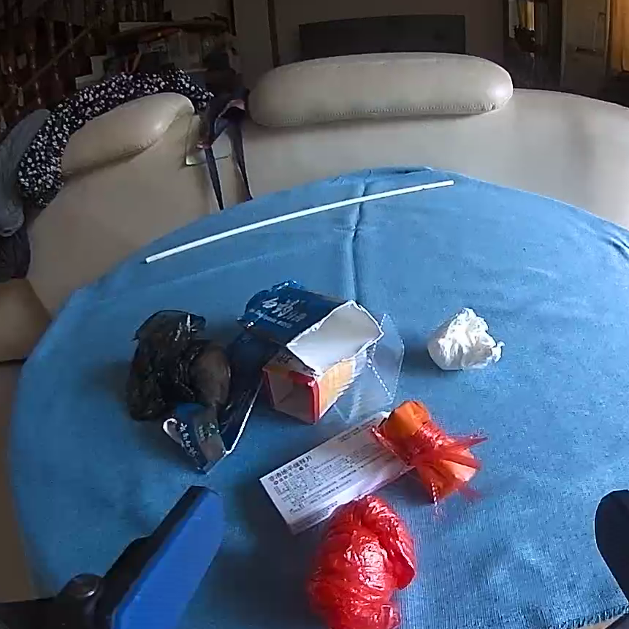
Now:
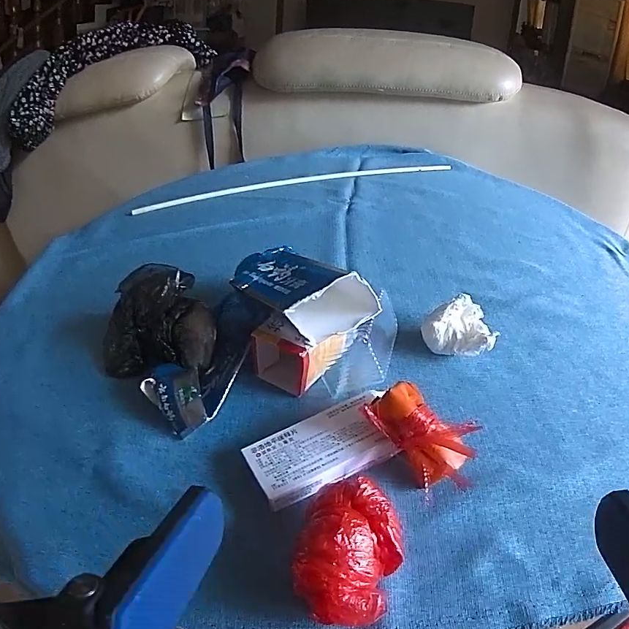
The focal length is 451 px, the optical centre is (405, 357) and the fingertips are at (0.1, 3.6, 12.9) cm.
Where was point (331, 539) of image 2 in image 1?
[341, 557]
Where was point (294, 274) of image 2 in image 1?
[295, 308]
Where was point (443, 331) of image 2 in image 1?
[449, 347]
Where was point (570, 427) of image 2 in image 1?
[583, 429]
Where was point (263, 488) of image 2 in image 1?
[281, 513]
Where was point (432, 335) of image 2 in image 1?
[438, 352]
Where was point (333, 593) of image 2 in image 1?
[345, 607]
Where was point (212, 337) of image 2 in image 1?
[226, 375]
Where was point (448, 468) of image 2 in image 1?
[457, 481]
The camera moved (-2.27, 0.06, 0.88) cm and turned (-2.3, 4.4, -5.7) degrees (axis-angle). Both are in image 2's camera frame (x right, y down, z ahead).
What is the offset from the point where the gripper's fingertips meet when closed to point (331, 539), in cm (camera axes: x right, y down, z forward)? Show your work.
In image 1: (341, 557)
Lens distortion: significant, but it mostly cancels in the depth
Without the rotation = (341, 557) rotated by (2.3, -4.4, 5.7) degrees = (288, 530)
Shift in x = 288 - 331 = -43 px
Pixels from centre = 288 - 405 = -117 px
Depth = (focal length * move right - pixels from centre * move ahead) / shift = (451 * (-2.27) - (-117) * 0.88) / (-43) = (-1023.77 - (-102.96)) / (-43) = -920.81 / (-43) = 21.4 cm
Right of the camera: about -3.8 cm
Down from the camera: about 9.2 cm
From the fingertips = (right, down, depth) - fingertips = (-3.8, 9.2, 21.4) - (0.1, 3.6, 12.9) = (-3.9, 5.6, 8.5) cm
Would closing now pinch that exact spot? no
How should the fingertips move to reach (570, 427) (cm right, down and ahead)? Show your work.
In image 1: (583, 429)
Lens distortion: small
Without the rotation = (583, 429) rotated by (2.3, -4.4, 5.7) degrees = (536, 424)
Shift in x = 536 - 570 = -34 px
Pixels from centre = 536 - 405 = 131 px
Depth = (focal length * move right - pixels from centre * move ahead) / shift = (451 * (-2.27) - 131 * 0.88) / (-34) = (-1023.77 - 115.28) / (-34) = -1139.05 / (-34) = 33.5 cm
Right of the camera: about 13.0 cm
Down from the camera: about 5.5 cm
From the fingertips = (right, down, depth) - fingertips = (13.0, 5.5, 33.5) - (0.1, 3.6, 12.9) = (12.9, 1.9, 20.6) cm
Would closing now pinch that exact spot? no
